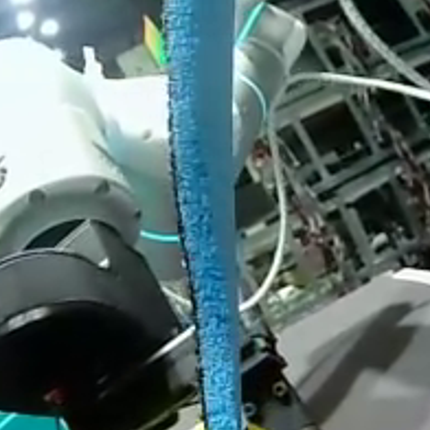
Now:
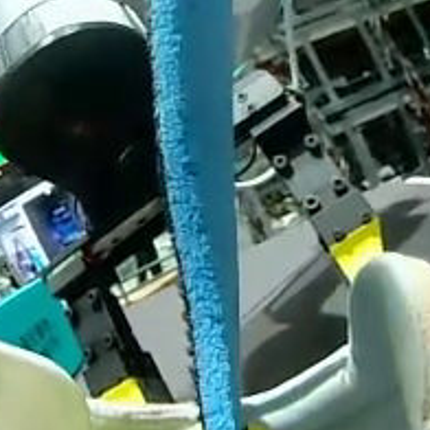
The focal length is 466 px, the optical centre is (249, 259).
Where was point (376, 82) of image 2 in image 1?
[366, 155]
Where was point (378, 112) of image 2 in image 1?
[370, 187]
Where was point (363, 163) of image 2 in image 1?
[356, 237]
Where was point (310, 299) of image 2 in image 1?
hidden
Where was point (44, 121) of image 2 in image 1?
[17, 387]
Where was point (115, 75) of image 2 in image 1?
[84, 335]
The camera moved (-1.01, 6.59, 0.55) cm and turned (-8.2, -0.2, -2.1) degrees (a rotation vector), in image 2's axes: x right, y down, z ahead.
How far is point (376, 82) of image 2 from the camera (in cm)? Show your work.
Same point in image 1: (366, 155)
Lens distortion: too large to triangulate
Estimated depth ~ 220.0 cm
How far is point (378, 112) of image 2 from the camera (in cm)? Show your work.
Same point in image 1: (370, 187)
Lens distortion: too large to triangulate
Estimated depth ~ 219.8 cm
